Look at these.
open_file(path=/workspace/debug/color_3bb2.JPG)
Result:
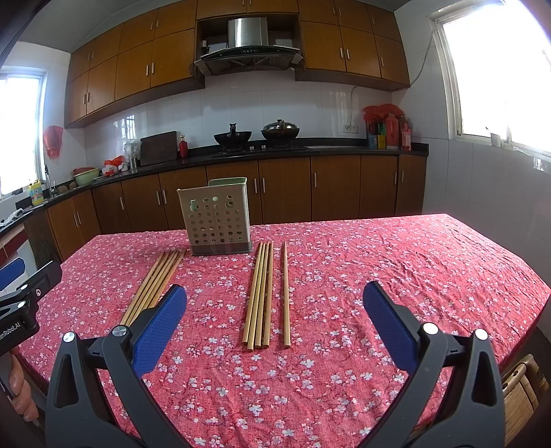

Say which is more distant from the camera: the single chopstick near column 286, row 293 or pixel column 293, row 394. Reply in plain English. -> The single chopstick near column 286, row 293 is the farther one.
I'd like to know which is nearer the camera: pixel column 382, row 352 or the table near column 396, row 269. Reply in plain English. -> Pixel column 382, row 352 is nearer.
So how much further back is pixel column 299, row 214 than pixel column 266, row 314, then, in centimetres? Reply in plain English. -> 137.1 cm more distance.
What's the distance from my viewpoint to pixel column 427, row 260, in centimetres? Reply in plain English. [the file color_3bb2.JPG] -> 33.8 cm, roughly.
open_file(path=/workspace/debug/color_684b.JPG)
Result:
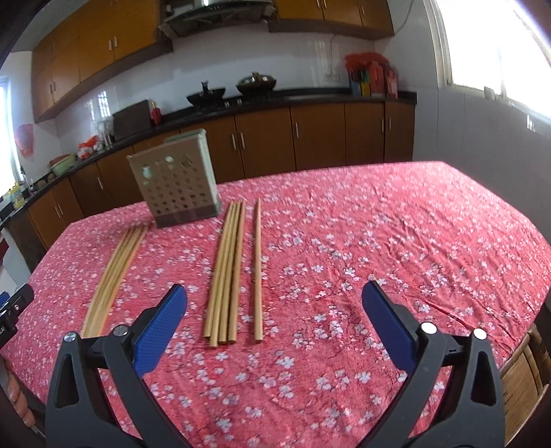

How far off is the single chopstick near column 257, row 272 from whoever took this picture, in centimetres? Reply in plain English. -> That's 23.5 cm.
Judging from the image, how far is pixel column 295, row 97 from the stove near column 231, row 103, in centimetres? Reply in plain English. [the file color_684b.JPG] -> The distance is about 56.5 cm.
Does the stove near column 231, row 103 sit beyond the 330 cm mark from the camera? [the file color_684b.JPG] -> no
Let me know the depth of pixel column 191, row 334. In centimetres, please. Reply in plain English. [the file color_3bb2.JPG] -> It's roughly 22.8 cm from the lens.
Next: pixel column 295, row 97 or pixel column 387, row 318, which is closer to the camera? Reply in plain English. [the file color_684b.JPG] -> Pixel column 387, row 318 is nearer.
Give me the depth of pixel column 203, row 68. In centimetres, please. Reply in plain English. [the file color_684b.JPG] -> Roughly 142.7 cm from the viewpoint.
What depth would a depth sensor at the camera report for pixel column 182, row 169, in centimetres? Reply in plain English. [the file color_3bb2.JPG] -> Depth: 139.9 cm.
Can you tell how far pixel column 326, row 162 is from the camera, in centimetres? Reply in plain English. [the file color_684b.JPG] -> Estimated at 155.0 cm.
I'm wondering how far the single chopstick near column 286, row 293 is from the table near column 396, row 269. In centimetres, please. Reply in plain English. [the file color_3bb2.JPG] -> It's about 20.4 cm.
